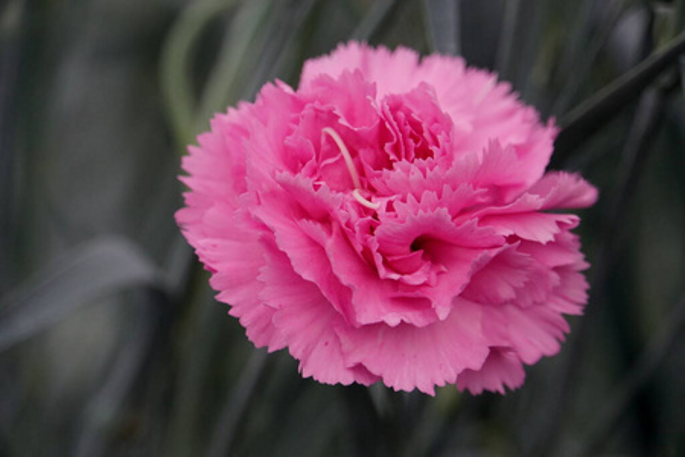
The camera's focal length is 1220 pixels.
1. I'd like the distance from the camera to the pink carnation at (390,223).
about 142 millimeters
2. Depth of the ruffled petal at (419,351) from the viewer?
about 143 millimeters
3. Could you estimate how far the white stamen filament at (350,168) is from the camera?
about 151 millimeters
4. What's the z-distance of the spot at pixel (399,264) from the camera?
about 148 millimeters
5. As seen in the photo, which lies farther from the camera: the spot at pixel (539,255) or the spot at pixel (650,15)?
the spot at pixel (650,15)
